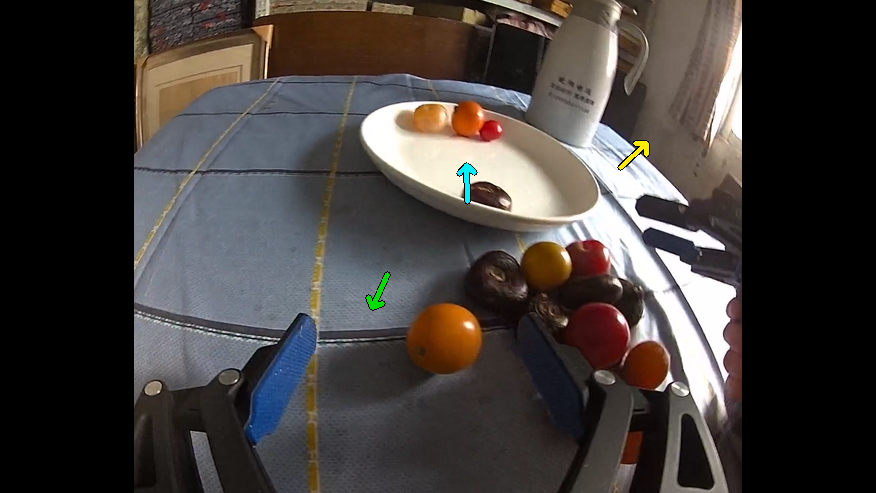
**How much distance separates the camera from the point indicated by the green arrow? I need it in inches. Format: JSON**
{"estimate_in": 6.7}

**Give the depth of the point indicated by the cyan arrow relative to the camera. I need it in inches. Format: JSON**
{"estimate_in": 12.1}

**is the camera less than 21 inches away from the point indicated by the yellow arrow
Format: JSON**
{"estimate": false}

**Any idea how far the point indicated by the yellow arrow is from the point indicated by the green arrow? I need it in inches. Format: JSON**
{"estimate_in": 67.7}

